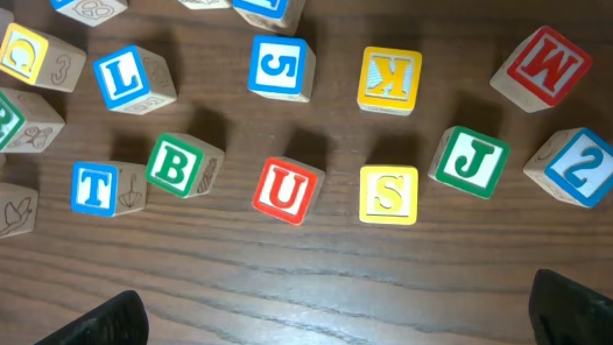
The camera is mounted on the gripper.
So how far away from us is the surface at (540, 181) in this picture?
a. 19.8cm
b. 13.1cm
a
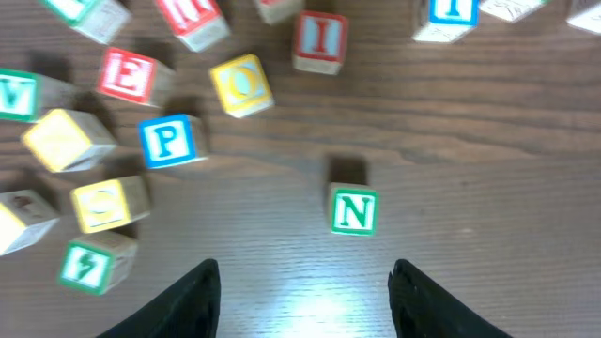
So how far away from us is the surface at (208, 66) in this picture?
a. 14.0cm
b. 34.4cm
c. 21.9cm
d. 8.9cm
c
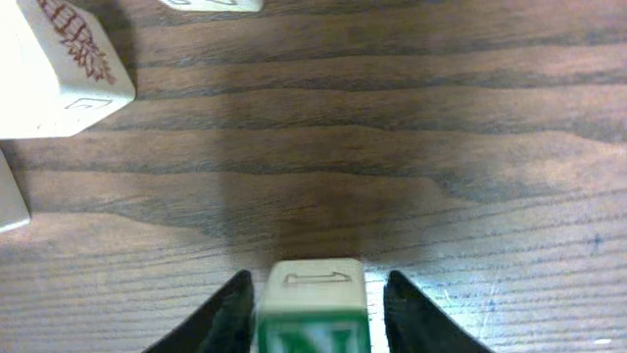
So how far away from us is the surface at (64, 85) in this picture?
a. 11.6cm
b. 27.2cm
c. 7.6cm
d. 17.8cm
c
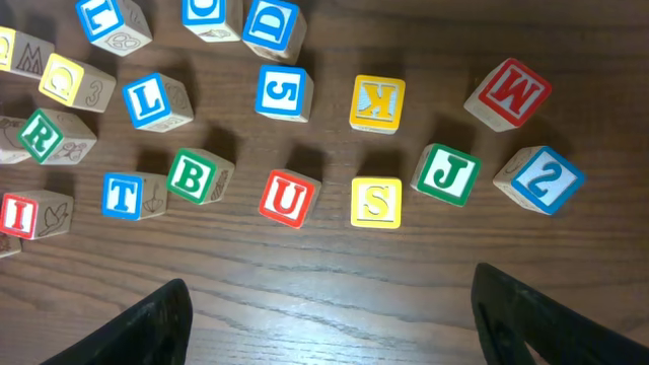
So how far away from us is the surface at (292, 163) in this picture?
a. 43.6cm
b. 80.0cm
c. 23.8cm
c
